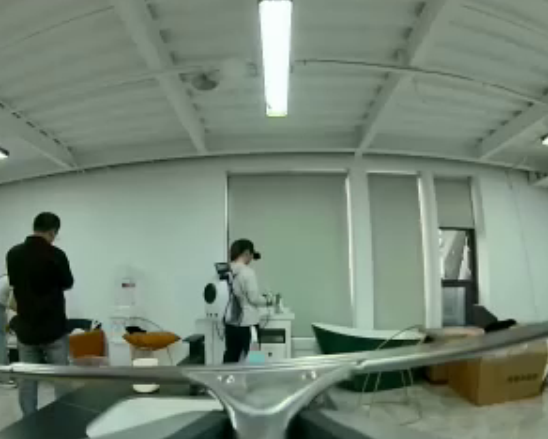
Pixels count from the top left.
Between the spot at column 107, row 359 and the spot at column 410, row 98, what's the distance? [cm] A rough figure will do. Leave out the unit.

425

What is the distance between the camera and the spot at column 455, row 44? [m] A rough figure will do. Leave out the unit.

1.87

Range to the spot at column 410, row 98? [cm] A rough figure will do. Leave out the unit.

261

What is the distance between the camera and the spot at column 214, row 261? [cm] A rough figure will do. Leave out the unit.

328

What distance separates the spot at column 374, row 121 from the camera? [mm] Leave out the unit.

2762

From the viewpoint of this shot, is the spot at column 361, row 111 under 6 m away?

yes

